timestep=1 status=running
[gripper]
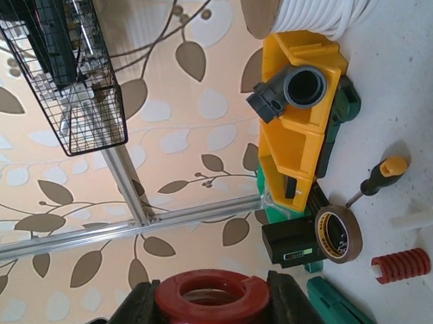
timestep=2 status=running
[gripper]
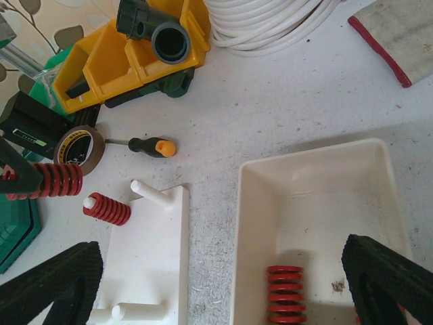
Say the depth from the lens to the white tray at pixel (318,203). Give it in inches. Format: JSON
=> {"value_in": 9.7}
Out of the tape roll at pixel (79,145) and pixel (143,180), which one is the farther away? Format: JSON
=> {"value": "tape roll at pixel (79,145)"}
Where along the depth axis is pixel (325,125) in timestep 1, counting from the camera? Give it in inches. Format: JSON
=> {"value_in": 20.8}
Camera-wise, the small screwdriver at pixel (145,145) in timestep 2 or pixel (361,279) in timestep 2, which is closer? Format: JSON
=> {"value": "pixel (361,279) in timestep 2"}
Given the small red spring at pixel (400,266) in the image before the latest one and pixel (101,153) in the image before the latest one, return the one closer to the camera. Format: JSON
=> {"value": "small red spring at pixel (400,266) in the image before the latest one"}
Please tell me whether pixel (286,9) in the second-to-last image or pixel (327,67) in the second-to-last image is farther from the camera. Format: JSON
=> {"value": "pixel (327,67) in the second-to-last image"}
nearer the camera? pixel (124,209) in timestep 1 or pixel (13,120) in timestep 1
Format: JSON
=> {"value": "pixel (13,120) in timestep 1"}
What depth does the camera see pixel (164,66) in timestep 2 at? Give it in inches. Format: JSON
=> {"value_in": 17.0}
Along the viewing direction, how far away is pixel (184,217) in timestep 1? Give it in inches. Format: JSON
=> {"value_in": 36.5}
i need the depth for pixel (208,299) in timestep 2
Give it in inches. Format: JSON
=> {"value_in": 10.2}
